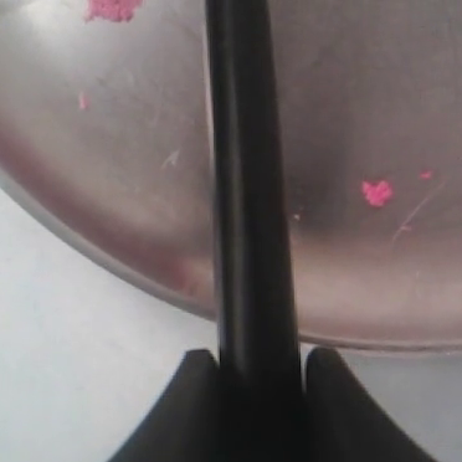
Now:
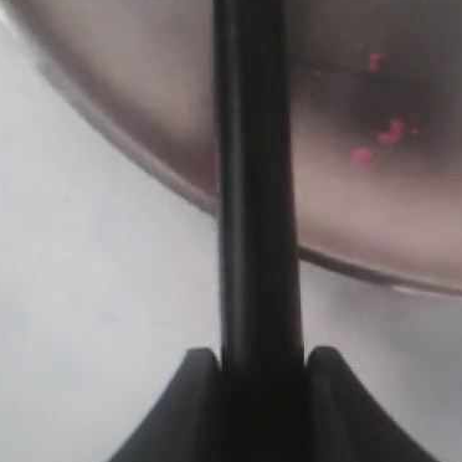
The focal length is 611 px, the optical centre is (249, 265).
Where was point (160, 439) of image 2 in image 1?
on the gripper
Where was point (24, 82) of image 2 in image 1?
out of view
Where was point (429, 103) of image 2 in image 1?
[308, 194]
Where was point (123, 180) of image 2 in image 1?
[51, 261]
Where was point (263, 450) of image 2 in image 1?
moved
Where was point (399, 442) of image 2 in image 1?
on the gripper
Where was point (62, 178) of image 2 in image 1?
out of view
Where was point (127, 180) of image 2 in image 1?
[55, 261]
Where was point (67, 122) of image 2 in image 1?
[1, 211]
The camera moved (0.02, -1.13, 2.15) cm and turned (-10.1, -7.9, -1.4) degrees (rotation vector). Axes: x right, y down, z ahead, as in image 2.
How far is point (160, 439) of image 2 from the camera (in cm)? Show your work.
Match in image 1: it moves with the camera, so can't triangulate
Estimated depth ≈ 8.9 cm
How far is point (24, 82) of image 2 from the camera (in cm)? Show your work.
Match in image 1: out of view, so can't triangulate
Estimated depth ≈ 14.2 cm
